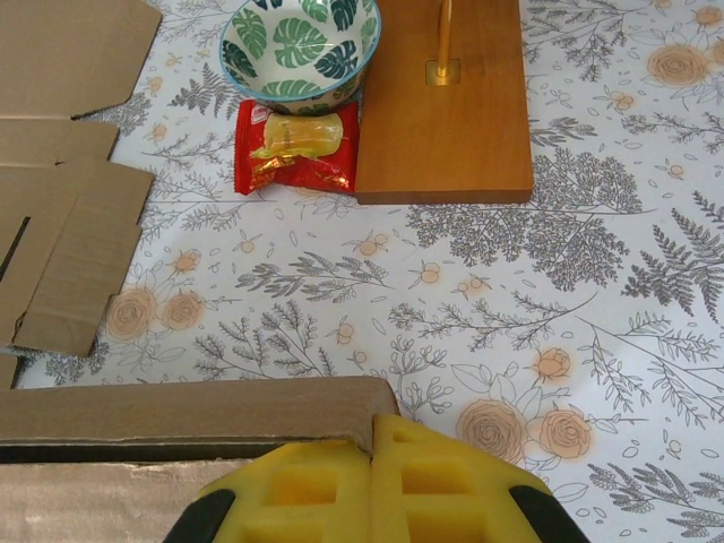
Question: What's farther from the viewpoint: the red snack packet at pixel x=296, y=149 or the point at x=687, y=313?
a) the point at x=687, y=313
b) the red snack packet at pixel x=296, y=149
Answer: b

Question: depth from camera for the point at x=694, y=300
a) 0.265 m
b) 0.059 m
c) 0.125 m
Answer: a

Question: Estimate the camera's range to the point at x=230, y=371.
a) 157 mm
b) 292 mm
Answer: b

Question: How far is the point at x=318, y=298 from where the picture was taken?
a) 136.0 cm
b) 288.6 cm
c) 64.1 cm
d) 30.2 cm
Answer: d

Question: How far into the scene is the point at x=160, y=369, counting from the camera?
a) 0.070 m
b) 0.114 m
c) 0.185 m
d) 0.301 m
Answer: d

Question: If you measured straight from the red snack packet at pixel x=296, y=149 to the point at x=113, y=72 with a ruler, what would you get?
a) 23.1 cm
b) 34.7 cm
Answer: a

